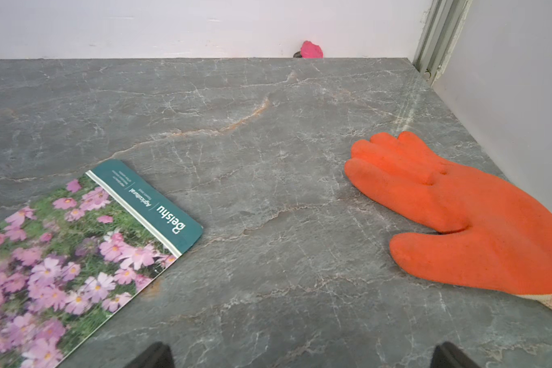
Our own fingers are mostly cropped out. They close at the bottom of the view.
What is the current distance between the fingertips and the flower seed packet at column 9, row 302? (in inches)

about 6.9 inches

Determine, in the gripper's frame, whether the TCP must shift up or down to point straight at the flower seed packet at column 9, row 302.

down

